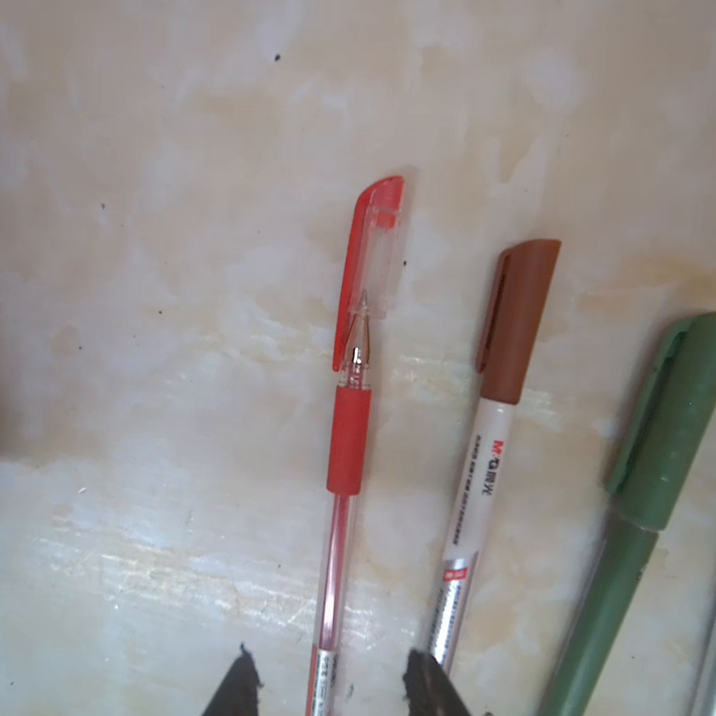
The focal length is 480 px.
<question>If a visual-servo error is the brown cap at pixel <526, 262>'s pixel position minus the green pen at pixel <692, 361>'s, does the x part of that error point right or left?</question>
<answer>Left</answer>
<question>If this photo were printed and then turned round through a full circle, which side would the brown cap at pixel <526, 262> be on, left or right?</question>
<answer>Right</answer>
